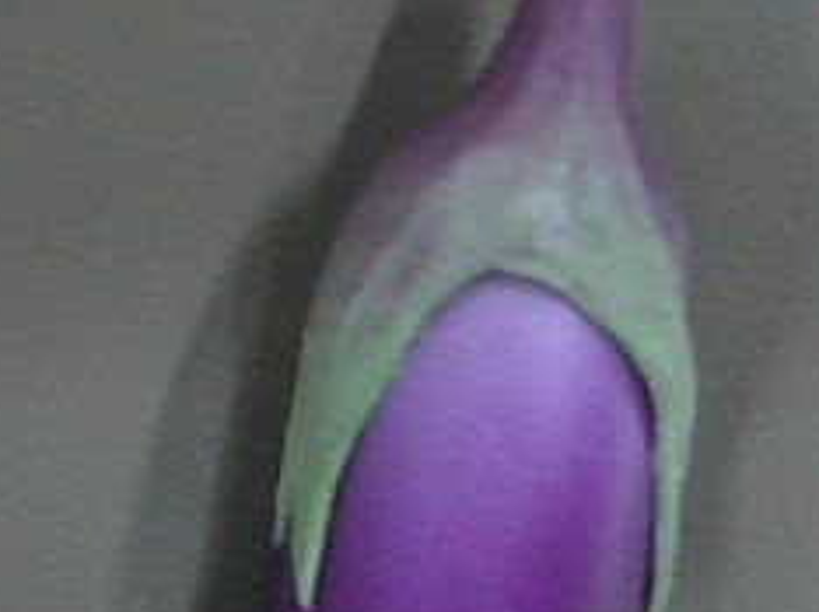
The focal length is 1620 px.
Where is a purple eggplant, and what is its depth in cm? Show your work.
Pixel: (498, 379)
Edges: (298, 371), (686, 424)
Apparent size = sqrt((686 - 298)^2 + (424 - 371)^2) = 392 px
Actual size ≈ 3.6 cm
Depth = focal length * actual size / apparent size = 1620 * 3.6 / 392 = 14.9 cm
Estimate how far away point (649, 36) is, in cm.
18.0
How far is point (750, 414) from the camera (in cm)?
18.5
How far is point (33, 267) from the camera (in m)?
0.175
